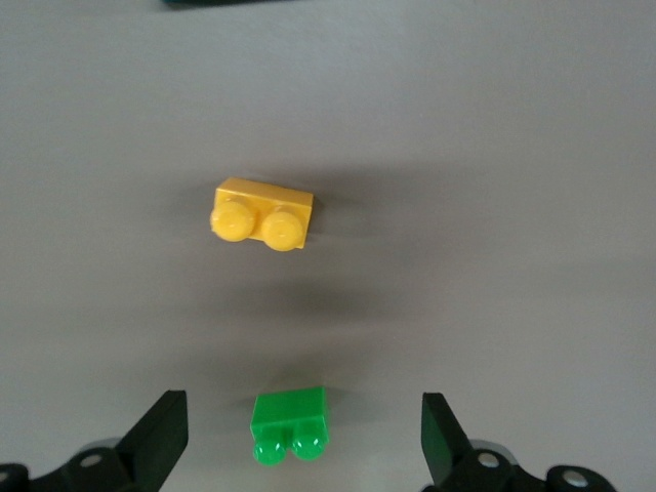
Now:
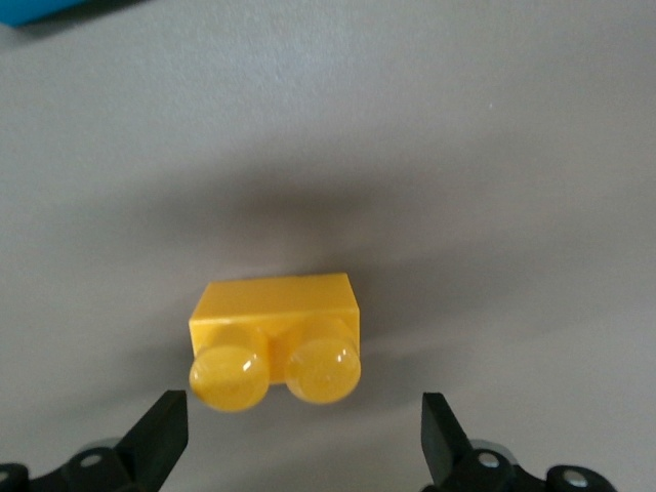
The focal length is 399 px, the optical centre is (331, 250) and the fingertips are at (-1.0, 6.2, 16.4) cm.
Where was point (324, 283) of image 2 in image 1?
[298, 194]
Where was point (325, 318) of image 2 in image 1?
[292, 207]
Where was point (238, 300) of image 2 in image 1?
[245, 187]
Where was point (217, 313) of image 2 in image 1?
[232, 189]
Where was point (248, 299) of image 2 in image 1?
[251, 188]
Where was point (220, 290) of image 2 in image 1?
[236, 181]
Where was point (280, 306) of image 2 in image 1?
[268, 195]
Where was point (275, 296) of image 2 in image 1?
[267, 191]
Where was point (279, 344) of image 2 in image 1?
[262, 214]
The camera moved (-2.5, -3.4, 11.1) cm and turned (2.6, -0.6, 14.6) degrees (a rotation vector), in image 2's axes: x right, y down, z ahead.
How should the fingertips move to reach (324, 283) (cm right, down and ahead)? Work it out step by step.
Same point in image 1: (298, 194)
Lens distortion: small
Without the rotation = (298, 194) rotated by (-2.6, 0.6, -14.6) degrees = (292, 222)
Parallax in y = 222 - 283 = -61 px
Pixels from centre = 222 - 250 = -28 px
Depth = (focal length * move down - pixels from centre * move ahead) / parallax = (399 * (-3.4) - (-28) * 11.1) / (-61) = (-1356.6 - (-310.8)) / (-61) = -1045.8 / (-61) = 17.1 cm
Right of the camera = (x - centre x) * depth / focal length = (324 - 331) * 17.1 / 399 = -0.3 cm
Down from the camera = (y - centre y) * depth / focal length = (283 - 250) * 17.1 / 399 = 1.4 cm
Offset = (right, down, depth) - fingertips = (-0.3, 1.4, 17.1) - (-1.0, 6.2, 16.4) = (0.7, -4.8, 0.7) cm
If I closed now, would that point be between the fingertips? no
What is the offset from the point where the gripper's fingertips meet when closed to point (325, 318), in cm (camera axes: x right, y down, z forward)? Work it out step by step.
Same point in image 1: (292, 207)
Lens distortion: small
Without the rotation = (292, 207) rotated by (-2.6, 0.6, -14.6) degrees = (289, 236)
Parallax in y = 236 - 318 = -82 px
Pixels from centre = 236 - 250 = -14 px
Depth = (focal length * move down - pixels from centre * move ahead) / parallax = (399 * (-3.4) - (-14) * 11.1) / (-82) = (-1356.6 - (-155.4)) / (-82) = -1201.2 / (-82) = 14.6 cm
Right of the camera = (x - centre x) * depth / focal length = (325 - 331) * 14.6 / 399 = -0.2 cm
Down from the camera = (y - centre y) * depth / focal length = (318 - 250) * 14.6 / 399 = 2.5 cm
Offset = (right, down, depth) - fingertips = (-0.2, 2.5, 14.6) - (-1.0, 6.2, 16.4) = (0.8, -3.7, -1.8) cm
If I closed now, would that point be between the fingertips? no
